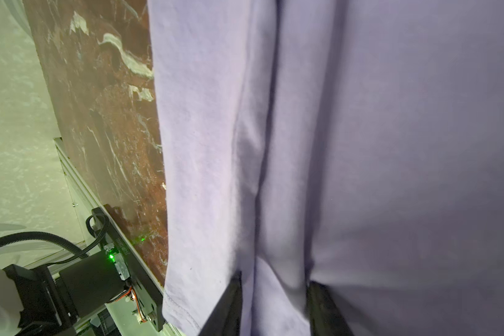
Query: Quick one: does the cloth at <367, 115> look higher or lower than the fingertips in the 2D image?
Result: The cloth at <367, 115> is higher in the 2D image.
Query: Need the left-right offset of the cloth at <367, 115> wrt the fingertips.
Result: For the cloth at <367, 115>: 1.2 inches to the right.
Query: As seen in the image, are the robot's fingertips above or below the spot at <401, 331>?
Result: The robot's fingertips appear above the spot at <401, 331> in the image.
